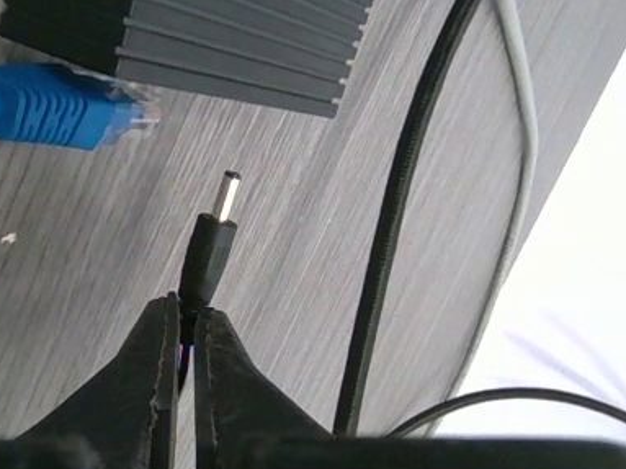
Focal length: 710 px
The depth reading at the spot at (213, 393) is 9.1 centimeters.
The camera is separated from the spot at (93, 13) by 9.5 centimeters.
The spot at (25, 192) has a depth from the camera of 12.4 centimeters.
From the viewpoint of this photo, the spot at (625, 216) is 49.2 centimeters away.
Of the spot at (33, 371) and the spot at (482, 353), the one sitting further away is the spot at (482, 353).
